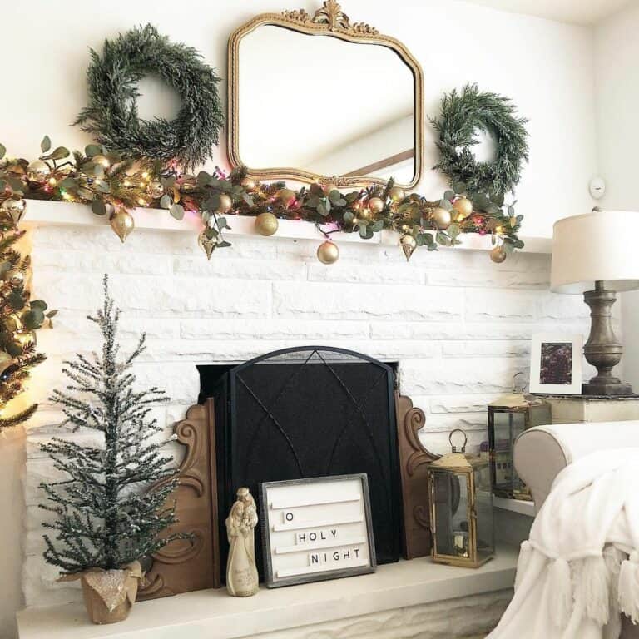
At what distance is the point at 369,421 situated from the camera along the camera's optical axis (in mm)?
2465

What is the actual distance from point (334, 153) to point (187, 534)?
53.1 inches

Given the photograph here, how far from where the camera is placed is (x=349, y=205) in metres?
2.42

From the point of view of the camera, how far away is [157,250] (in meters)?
2.26

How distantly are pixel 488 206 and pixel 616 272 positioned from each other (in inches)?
19.5

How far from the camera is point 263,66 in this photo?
2.47 metres

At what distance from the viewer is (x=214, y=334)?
2.32m

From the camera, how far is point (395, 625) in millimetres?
2160

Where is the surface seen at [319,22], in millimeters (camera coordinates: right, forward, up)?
(1, 2562, 1033)

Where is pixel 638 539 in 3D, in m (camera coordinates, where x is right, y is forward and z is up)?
(0.68, 1.57, -0.47)

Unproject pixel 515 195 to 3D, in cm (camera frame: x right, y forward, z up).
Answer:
(78, 292, 49)

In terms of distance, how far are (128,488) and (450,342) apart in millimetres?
1229

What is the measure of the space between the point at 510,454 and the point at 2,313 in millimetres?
1709

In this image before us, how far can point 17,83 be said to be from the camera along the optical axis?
86.3 inches

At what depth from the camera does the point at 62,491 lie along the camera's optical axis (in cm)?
209

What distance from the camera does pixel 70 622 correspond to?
6.29ft

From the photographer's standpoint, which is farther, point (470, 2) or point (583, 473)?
point (470, 2)

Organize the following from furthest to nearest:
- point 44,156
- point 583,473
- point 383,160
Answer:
point 383,160, point 44,156, point 583,473

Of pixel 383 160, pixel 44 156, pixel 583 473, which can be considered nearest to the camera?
pixel 583 473

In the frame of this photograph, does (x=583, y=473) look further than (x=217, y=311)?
No

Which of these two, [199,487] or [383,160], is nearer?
[199,487]

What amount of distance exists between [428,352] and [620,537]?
1.12 meters

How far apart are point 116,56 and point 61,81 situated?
18cm
